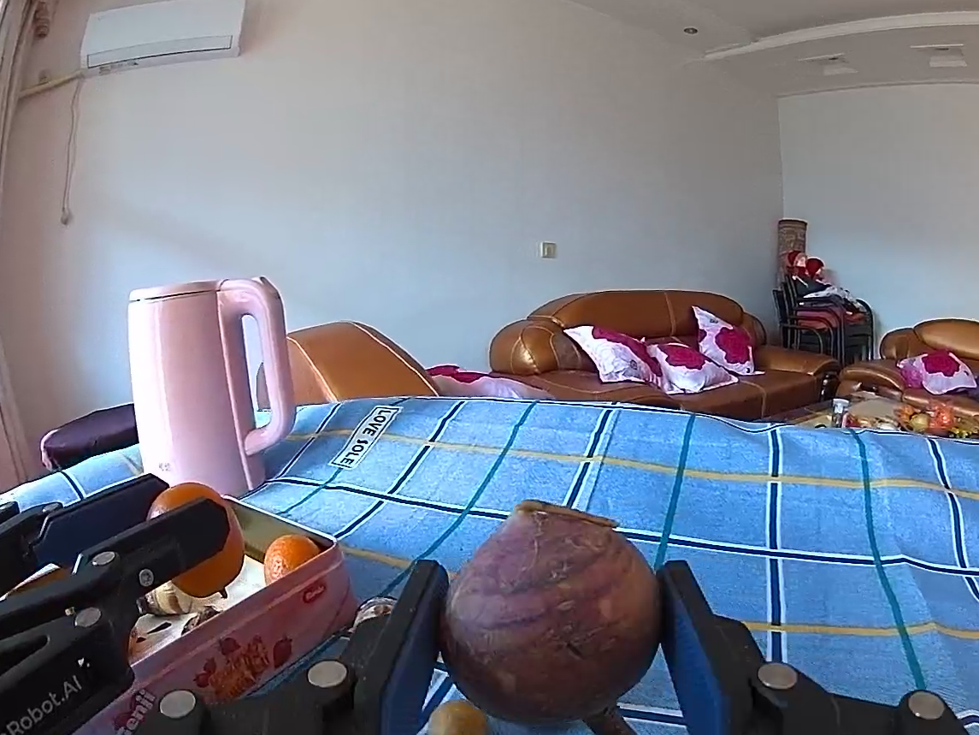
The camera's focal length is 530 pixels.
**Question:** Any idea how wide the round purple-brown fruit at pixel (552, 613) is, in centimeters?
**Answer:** 4.3 centimeters.

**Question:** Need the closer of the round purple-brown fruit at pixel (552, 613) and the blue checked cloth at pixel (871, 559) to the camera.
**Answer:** The round purple-brown fruit.

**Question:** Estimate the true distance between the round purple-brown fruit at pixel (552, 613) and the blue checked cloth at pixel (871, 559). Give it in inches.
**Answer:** 12.3 inches.

